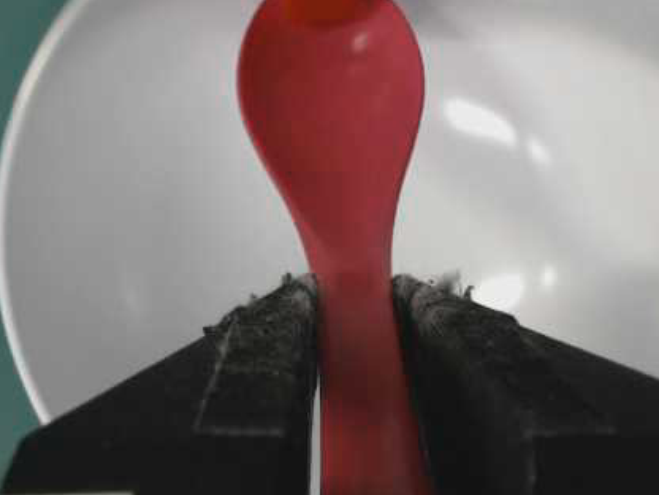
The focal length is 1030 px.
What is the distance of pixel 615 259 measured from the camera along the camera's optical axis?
23.7 centimetres

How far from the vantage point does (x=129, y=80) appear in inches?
9.01

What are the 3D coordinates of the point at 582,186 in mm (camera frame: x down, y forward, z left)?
(-14, 242, -59)

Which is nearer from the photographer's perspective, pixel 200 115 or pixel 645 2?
pixel 645 2

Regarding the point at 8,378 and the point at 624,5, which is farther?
the point at 8,378

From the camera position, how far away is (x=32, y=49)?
270 mm

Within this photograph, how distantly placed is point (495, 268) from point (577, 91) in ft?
0.159

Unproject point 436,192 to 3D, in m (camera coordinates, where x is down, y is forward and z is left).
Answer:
(-0.013, 0.256, -0.026)

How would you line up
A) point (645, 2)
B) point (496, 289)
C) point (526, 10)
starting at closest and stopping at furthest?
point (645, 2) → point (526, 10) → point (496, 289)

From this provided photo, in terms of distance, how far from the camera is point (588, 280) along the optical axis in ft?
0.797

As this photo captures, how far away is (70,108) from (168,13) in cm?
3.0

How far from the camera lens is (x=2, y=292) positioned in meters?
0.219

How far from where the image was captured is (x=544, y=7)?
220 millimetres

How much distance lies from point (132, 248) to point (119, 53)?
1.89 inches

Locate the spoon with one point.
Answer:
(331, 137)

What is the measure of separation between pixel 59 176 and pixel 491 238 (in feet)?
0.343

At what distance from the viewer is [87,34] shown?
8.28 inches

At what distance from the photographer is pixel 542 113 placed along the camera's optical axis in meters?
0.243
